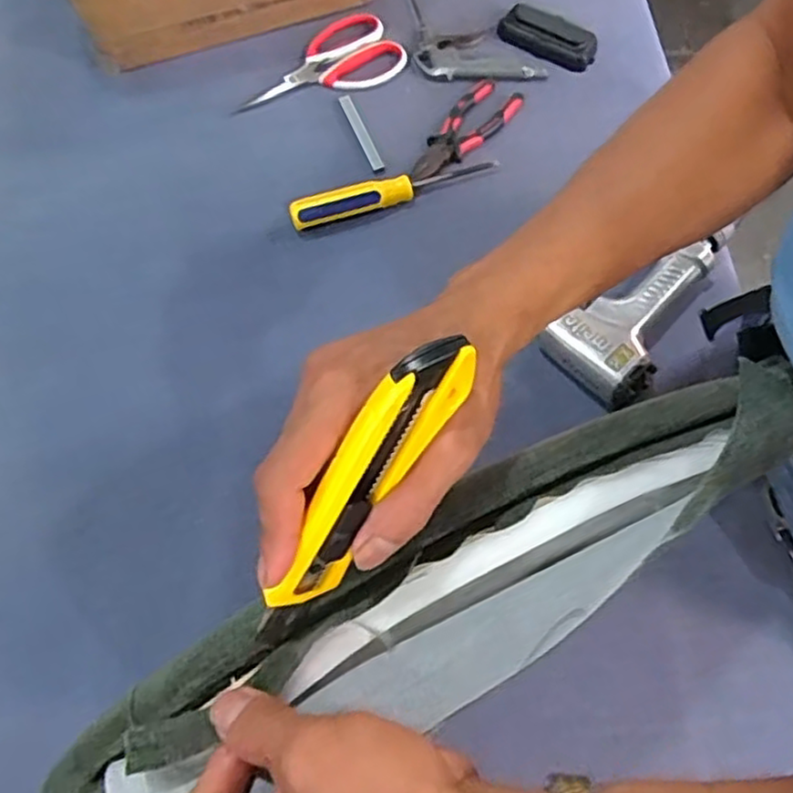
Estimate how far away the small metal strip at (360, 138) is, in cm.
69.9
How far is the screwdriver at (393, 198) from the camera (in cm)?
65.8
